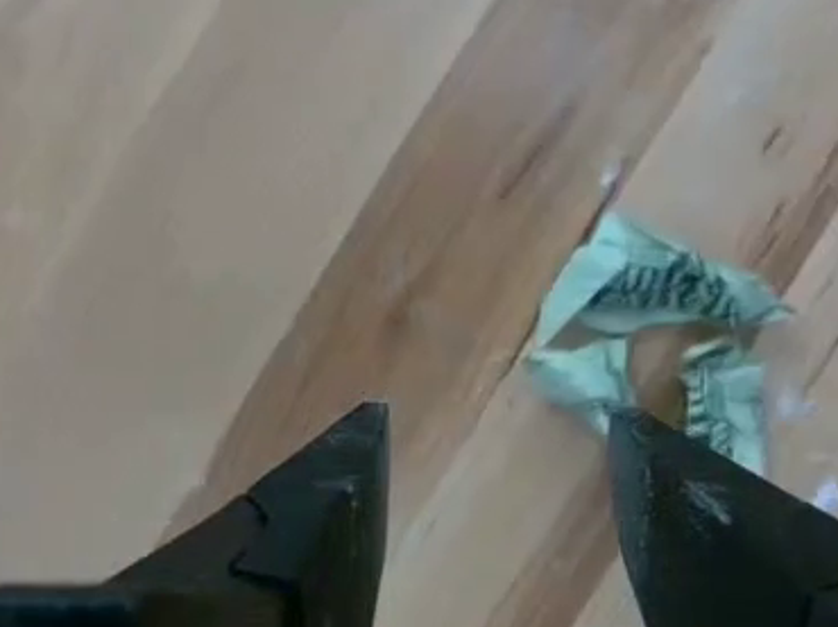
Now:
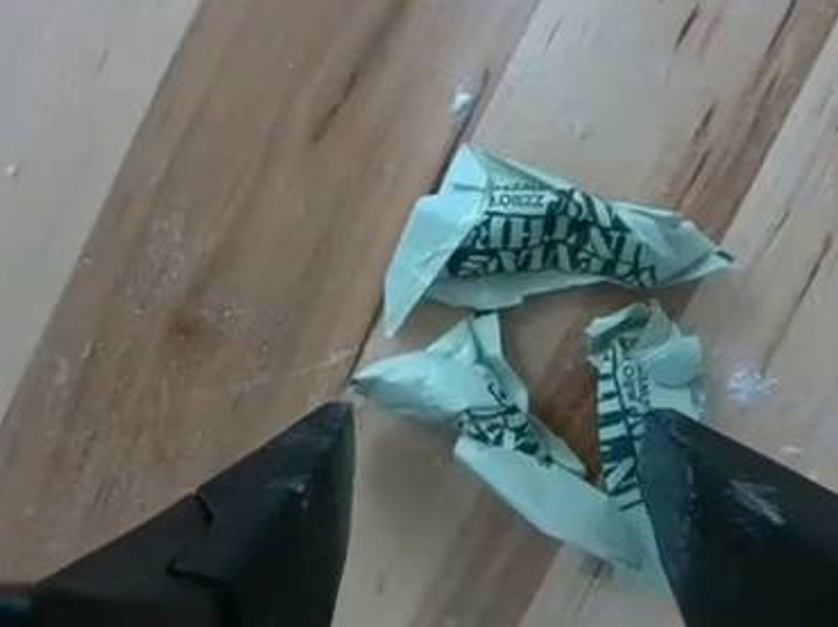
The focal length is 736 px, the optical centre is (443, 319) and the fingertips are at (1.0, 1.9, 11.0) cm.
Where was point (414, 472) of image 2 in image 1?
[548, 443]
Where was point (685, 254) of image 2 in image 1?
[759, 306]
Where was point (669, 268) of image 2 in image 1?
[747, 315]
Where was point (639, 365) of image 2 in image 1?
[719, 383]
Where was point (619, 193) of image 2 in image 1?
[716, 256]
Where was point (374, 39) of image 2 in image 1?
[549, 132]
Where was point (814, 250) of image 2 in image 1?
out of view
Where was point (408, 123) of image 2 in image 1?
[571, 191]
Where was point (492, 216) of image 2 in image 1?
[630, 266]
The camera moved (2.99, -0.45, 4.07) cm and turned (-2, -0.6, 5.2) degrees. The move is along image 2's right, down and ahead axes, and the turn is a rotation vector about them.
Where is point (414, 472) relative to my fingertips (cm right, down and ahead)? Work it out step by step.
Match in image 1: (548, 443)
Lens distortion: small
With the camera's turn undone = (548, 443) rotated by (2, 0.6, -5.2) degrees = (565, 407)
Disparity in x = 565 - 414 = 151 px
Pixels from centre = 565 - 443 = 122 px
Depth = (focal length * move right - pixels from centre * move ahead) / disparity = (736 * 2.99 - 122 * 4.07) / 151 = (2200.64 - 496.54) / 151 = 1704.1 / 151 = 11.3 cm
Right of the camera = (x - centre x) * depth / focal length = (414 - 443) * 11.3 / 736 = -0.4 cm
Down from the camera = (y - centre y) * depth / focal length = (472 - 319) * 11.3 / 736 = 2.3 cm
Offset = (right, down, depth) - fingertips = (-0.4, 2.3, 11.3) - (1.0, 1.9, 11.0) = (-1.4, 0.4, 0.3) cm
Between the fingers? yes
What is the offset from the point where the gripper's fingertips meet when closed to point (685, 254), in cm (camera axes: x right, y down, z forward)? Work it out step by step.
Match in image 1: (759, 306)
Lens distortion: small
With the camera's turn undone = (759, 306) rotated by (2, 0.6, -5.2) degrees = (765, 251)
Disparity in x = 765 - 685 = 80 px
Pixels from centre = 765 - 443 = 322 px
Depth = (focal length * move right - pixels from centre * move ahead) / disparity = (736 * 2.99 - 322 * 4.07) / 80 = (2200.64 - 1310.54) / 80 = 890.1 / 80 = 11.1 cm
Right of the camera = (x - centre x) * depth / focal length = (685 - 443) * 11.1 / 736 = 3.6 cm
Down from the camera = (y - centre y) * depth / focal length = (254 - 319) * 11.1 / 736 = -1.0 cm
Offset = (right, down, depth) - fingertips = (3.6, -1.0, 11.1) - (1.0, 1.9, 11.0) = (2.6, -2.9, 0.1) cm
Between the fingers? no
